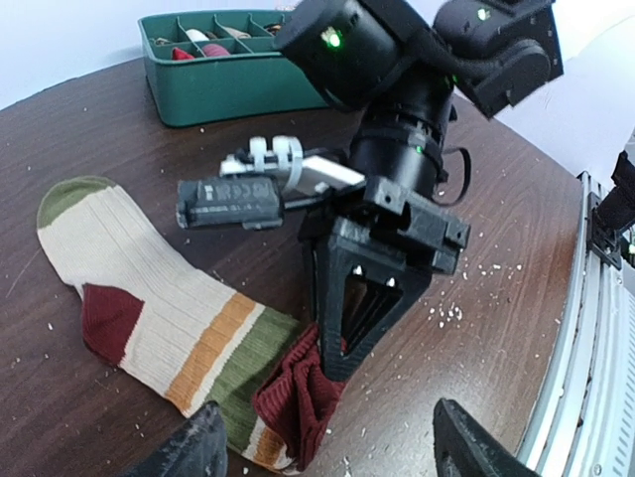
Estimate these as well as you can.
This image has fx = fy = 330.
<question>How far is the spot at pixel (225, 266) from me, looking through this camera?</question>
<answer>0.232 metres</answer>
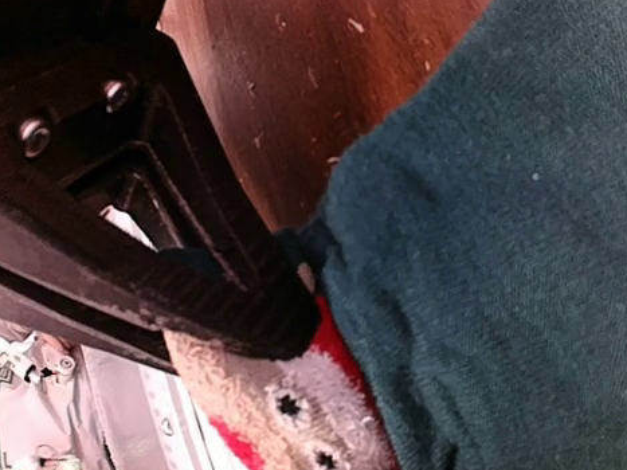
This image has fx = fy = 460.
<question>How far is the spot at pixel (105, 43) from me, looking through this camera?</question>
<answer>0.082 metres</answer>
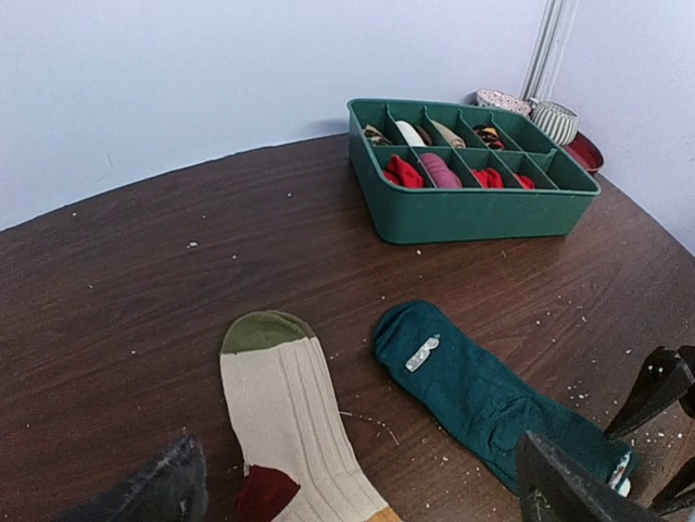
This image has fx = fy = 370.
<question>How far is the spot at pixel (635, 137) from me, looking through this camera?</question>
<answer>0.581 metres</answer>
